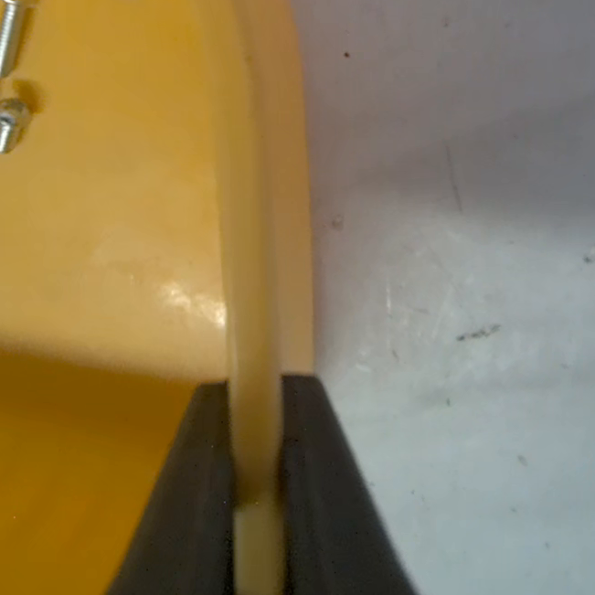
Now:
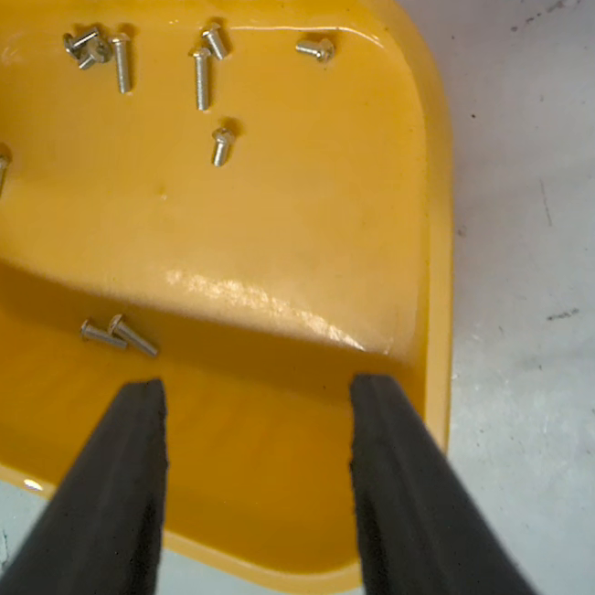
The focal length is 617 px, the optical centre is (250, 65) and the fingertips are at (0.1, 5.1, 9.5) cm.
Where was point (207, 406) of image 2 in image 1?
[8, 482]
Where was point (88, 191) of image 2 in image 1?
out of view
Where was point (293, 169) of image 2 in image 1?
[106, 144]
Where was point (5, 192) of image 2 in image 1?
out of view
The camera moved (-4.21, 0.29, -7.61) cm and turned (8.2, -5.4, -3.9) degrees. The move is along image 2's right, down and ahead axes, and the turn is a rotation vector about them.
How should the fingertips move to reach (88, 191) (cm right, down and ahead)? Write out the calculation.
In image 1: out of view, so can't triangulate
Depth by eye ≈ 28.2 cm
Right of the camera ≈ -7.4 cm
Down from the camera ≈ 5.4 cm
Offset = (right, down, depth) − fingertips = (-7.4, 5.4, 28.2) − (0.1, 5.1, 9.5) = (-7.5, 0.3, 18.7) cm
Between the fingers? no
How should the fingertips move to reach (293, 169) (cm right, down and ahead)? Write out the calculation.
In image 1: (106, 144)
Lens distortion: small
Without the rotation = (106, 144) rotated by (-8.2, 5.4, 3.9) degrees = (155, 226)
Disparity in x = 155 − 293 = -138 px
Pixels from centre = 155 − 250 = -95 px
Depth = (focal length × move right − pixels from centre × move ahead) / disparity = (617 × (-4.21) − (-95) × (-7.61)) / (-138) = (-2597.57 − 722.95) / (-138) = -3320.52 / (-138) = 24.1 cm
Right of the camera ≈ 1.7 cm
Down from the camera ≈ 3.8 cm
Offset = (right, down, depth) − fingertips = (1.7, 3.8, 24.1) − (0.1, 5.1, 9.5) = (1.6, -1.3, 14.6) cm
Between the fingers? no
